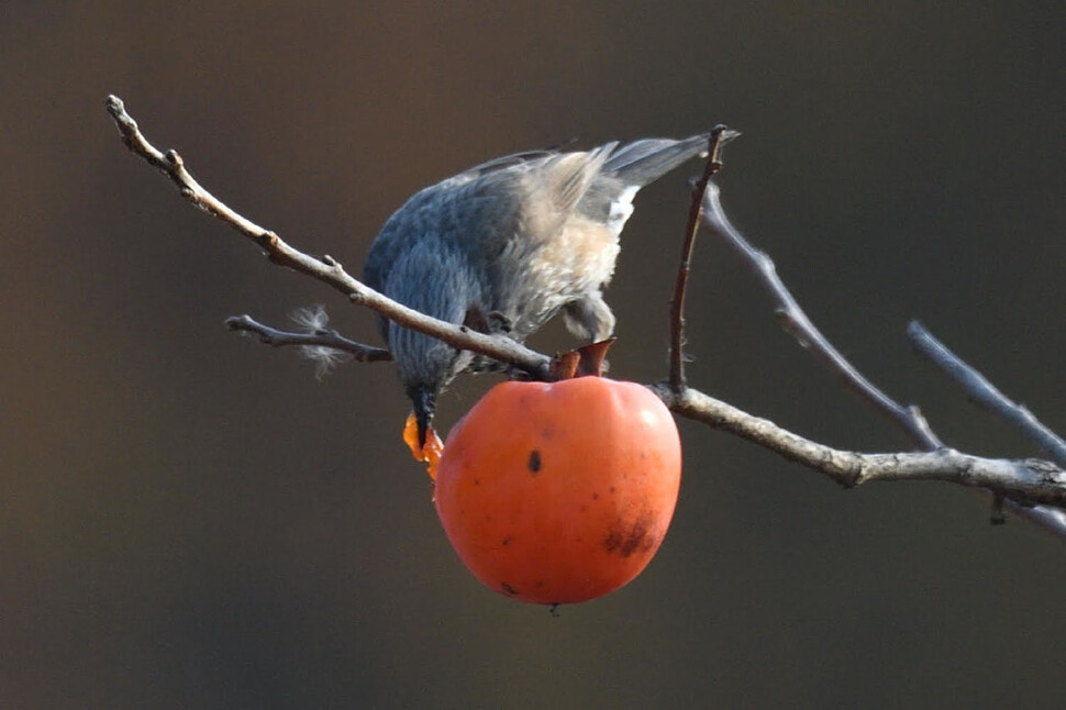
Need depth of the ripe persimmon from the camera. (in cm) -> 62.2
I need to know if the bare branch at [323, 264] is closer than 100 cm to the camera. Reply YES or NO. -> YES.
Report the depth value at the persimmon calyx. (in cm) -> 65.1
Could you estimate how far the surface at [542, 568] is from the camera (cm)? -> 62.8
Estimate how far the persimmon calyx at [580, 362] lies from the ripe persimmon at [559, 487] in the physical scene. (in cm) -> 5.0
